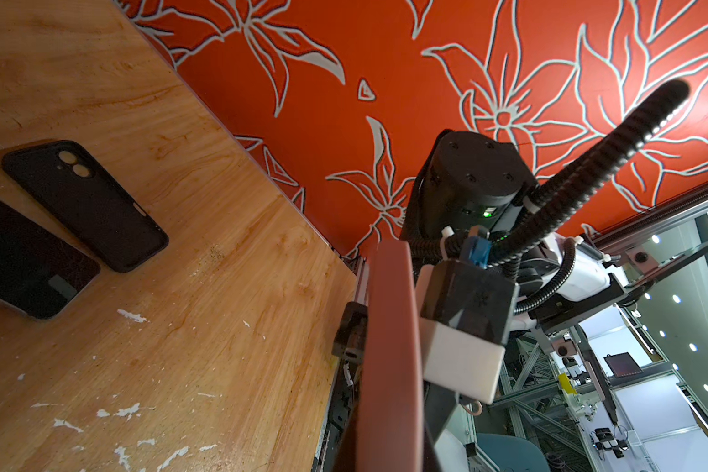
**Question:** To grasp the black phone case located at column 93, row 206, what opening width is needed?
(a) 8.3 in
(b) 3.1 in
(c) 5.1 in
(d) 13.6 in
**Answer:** (b)

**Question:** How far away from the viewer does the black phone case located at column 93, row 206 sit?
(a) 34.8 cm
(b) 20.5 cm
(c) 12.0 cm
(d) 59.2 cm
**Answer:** (a)

